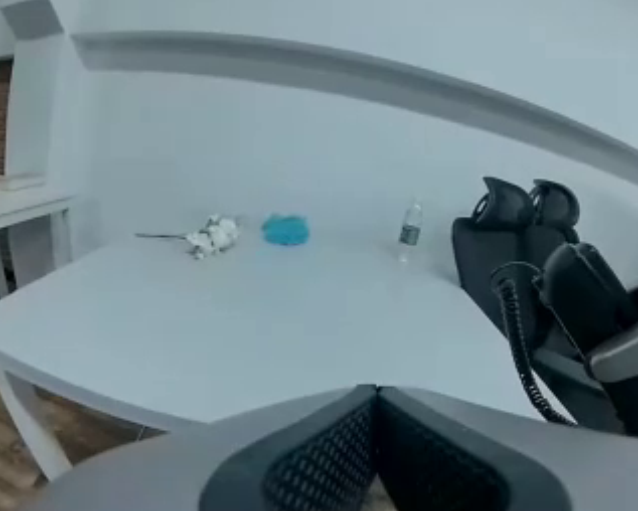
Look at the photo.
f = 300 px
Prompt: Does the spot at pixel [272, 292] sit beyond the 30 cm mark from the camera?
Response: yes

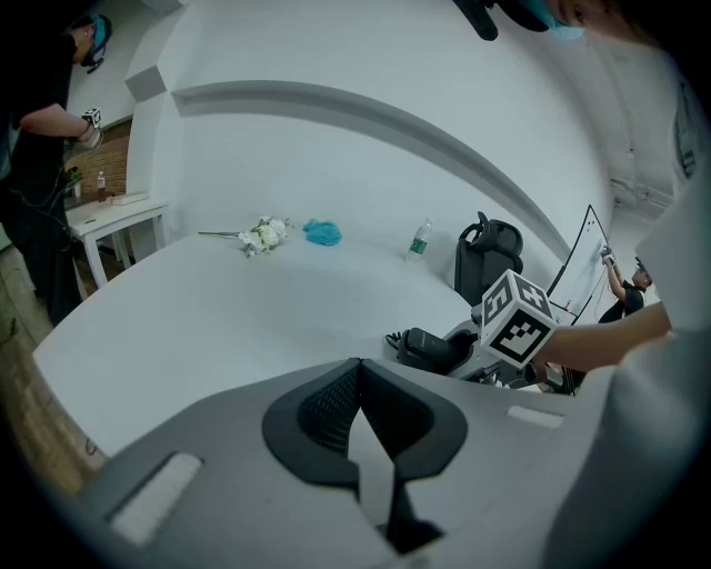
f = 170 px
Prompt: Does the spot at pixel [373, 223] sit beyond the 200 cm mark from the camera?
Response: no

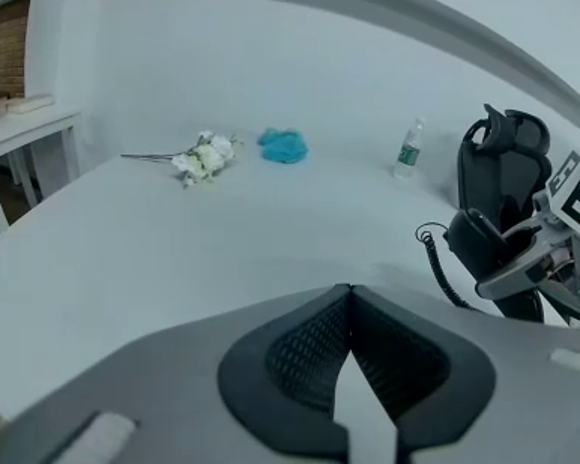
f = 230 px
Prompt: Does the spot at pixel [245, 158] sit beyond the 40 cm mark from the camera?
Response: yes

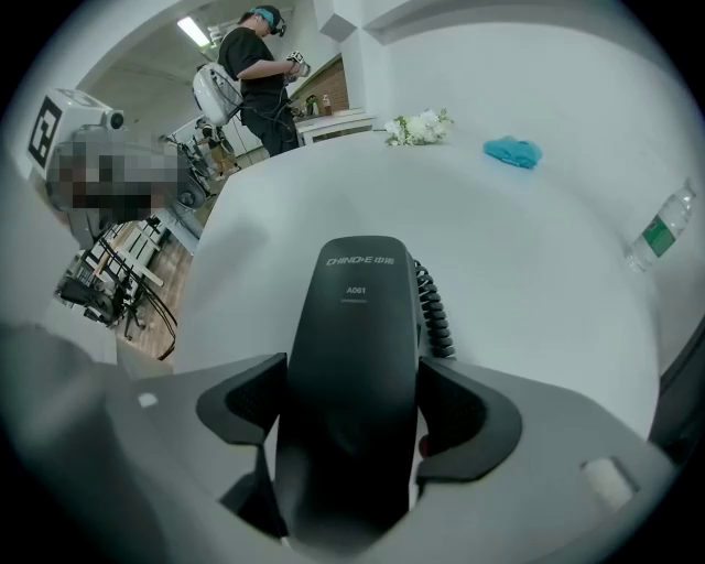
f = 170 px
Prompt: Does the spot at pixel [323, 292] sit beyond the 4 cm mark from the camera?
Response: yes

